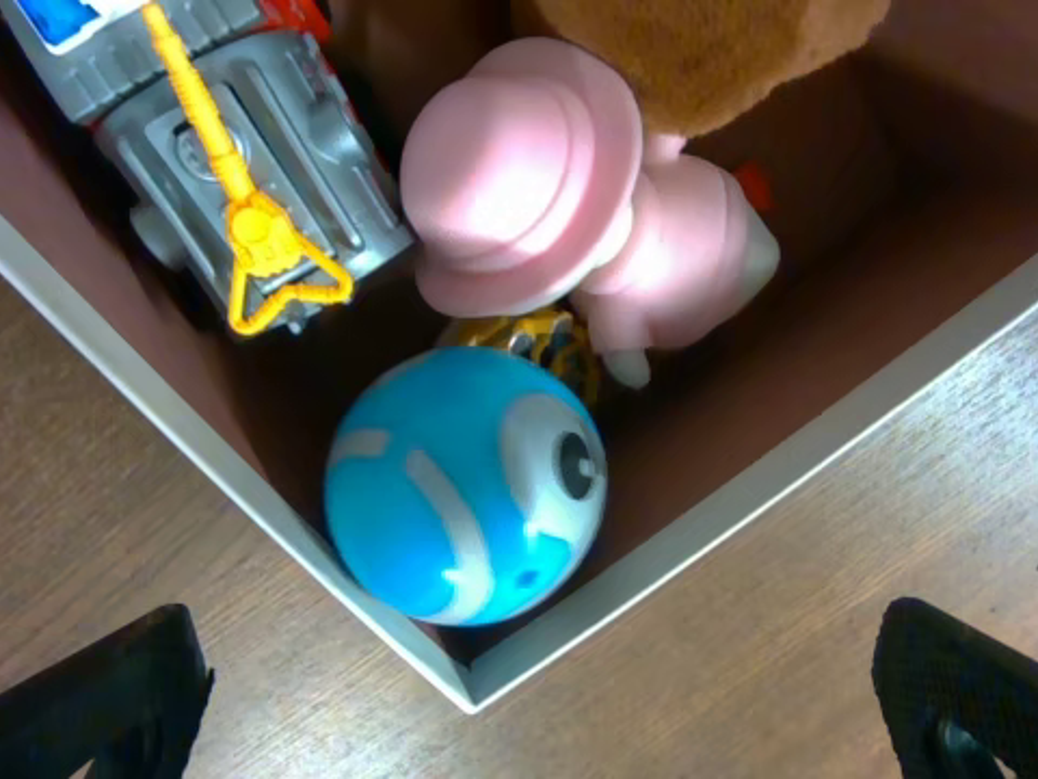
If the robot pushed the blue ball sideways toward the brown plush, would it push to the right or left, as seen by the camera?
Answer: right
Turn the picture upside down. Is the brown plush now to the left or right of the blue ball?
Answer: left
